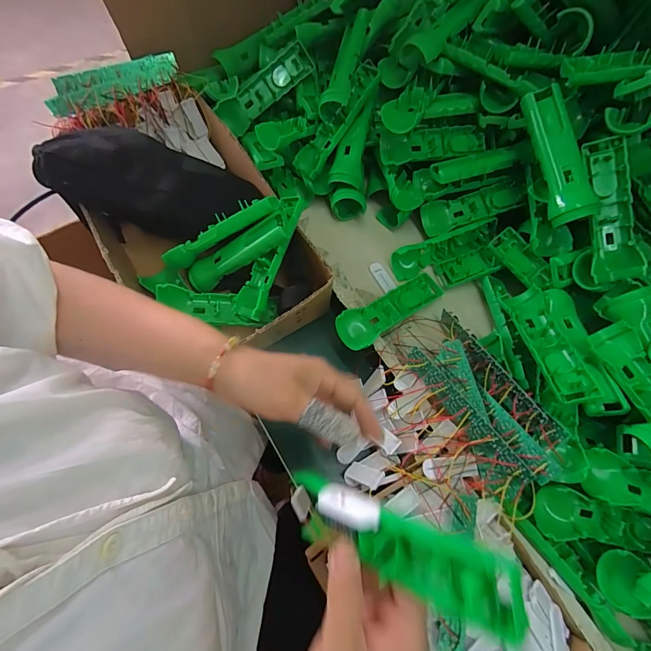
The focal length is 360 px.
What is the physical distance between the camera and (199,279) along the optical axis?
479 mm

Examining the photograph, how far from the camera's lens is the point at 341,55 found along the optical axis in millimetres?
499

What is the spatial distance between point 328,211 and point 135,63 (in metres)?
0.33

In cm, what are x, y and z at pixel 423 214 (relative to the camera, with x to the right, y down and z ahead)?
(13.9, -15.8, 51.1)

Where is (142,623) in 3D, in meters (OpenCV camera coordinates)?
(-0.100, 0.162, 0.196)

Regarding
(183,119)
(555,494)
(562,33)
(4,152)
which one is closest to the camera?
(555,494)

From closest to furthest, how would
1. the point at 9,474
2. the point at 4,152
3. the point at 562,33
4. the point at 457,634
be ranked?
the point at 9,474
the point at 457,634
the point at 562,33
the point at 4,152

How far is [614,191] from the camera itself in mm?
396

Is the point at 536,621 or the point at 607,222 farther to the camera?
the point at 607,222

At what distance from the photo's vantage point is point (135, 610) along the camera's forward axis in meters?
0.20

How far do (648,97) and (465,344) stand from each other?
0.31 metres

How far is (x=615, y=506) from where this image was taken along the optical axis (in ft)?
1.14

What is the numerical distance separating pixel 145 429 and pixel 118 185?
0.32 m

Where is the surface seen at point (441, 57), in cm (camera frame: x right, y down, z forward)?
(14.4, -33.3, 44.8)

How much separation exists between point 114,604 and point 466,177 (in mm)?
529

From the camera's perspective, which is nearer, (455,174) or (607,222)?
(607,222)

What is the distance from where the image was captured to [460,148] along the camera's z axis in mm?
497

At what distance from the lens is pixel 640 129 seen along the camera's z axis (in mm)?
370

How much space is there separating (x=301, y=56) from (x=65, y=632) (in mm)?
651

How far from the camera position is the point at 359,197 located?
0.50 m

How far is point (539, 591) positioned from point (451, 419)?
6.76 inches

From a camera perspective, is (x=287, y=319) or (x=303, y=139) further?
(x=303, y=139)

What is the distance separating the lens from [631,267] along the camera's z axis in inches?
15.97
